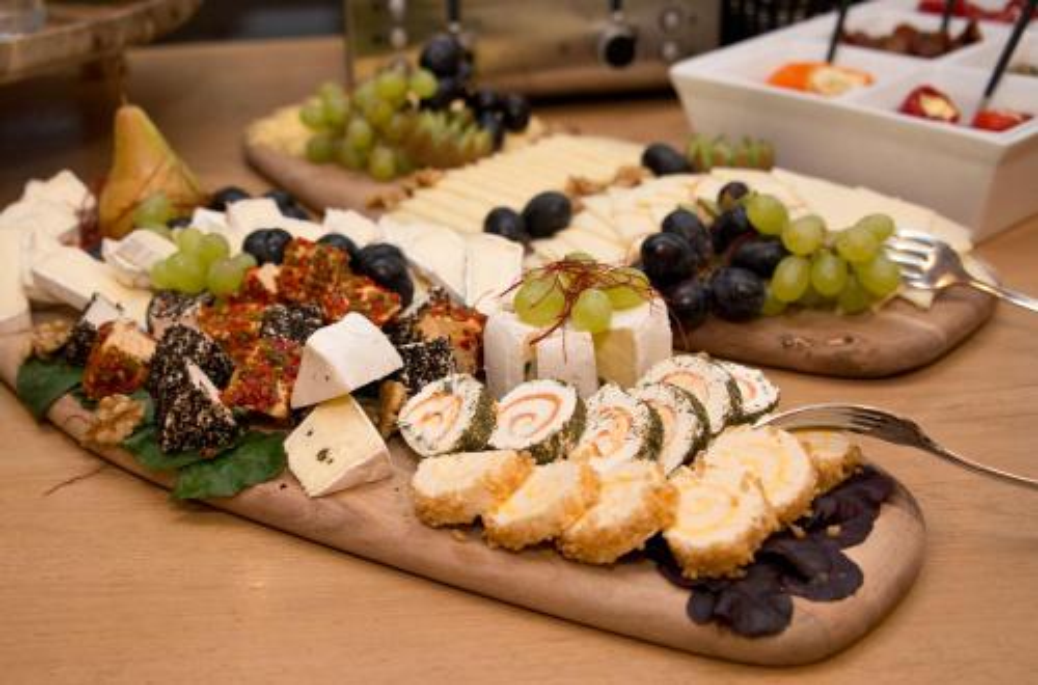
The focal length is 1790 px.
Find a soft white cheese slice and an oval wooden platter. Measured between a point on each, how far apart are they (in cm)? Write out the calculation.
Soft white cheese slice: pixel (343, 360), depth ≈ 81.8 cm
Oval wooden platter: pixel (731, 341), depth ≈ 93.7 cm
Offset across the image ≈ 19.2 cm
Depth offset = 93.7 - 81.8 = 11.9 cm
Straight-line distance = sqrt(offset across the image^2 + depth offset^2) = sqrt(19.2^2 + 11.9^2) = 22.6 cm
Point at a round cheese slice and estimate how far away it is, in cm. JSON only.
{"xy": [621, 513], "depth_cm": 74.2}
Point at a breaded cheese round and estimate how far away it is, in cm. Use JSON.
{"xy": [466, 484], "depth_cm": 77.1}
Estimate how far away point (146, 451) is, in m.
0.84
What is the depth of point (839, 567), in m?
0.74
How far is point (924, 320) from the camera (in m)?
0.93
